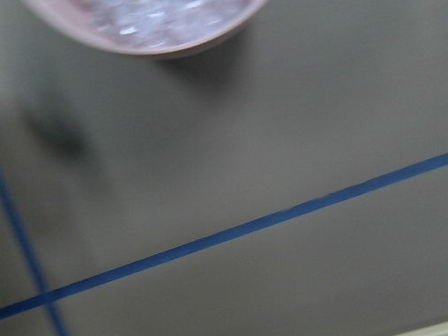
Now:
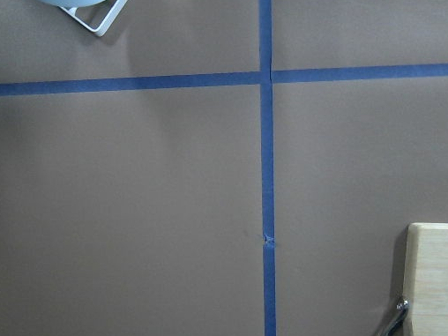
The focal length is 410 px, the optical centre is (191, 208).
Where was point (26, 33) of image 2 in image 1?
out of view
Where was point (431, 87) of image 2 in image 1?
[184, 265]
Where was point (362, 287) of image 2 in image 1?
out of view
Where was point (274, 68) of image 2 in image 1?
[50, 288]
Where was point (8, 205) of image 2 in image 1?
out of view
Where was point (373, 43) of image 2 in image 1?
[122, 245]
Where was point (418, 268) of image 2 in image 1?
out of view
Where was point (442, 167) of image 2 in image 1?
[219, 328]
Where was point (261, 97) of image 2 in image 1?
[48, 315]
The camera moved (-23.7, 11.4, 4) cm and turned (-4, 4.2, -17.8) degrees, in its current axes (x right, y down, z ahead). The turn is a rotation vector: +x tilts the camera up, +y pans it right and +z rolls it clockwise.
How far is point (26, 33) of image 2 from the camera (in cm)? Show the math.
Same point in image 1: out of view, so can't triangulate
Depth by eye ≈ 33.7 cm
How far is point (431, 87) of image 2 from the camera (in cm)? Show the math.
Same point in image 1: (184, 265)
Lens distortion: small
With the camera's turn undone = (184, 265) rotated by (4, -4.2, 17.8) degrees = (142, 227)
Disparity in x = 142 − 431 = -289 px
Pixels from centre = 142 − 191 = -49 px
Depth = (focal length × move right − pixels from centre × move ahead) ÷ disparity = (410 × (-23.7) − (-49) × 4) ÷ (-289) = (-9717 − (-196)) ÷ (-289) = -9521 ÷ (-289) = 32.9 cm
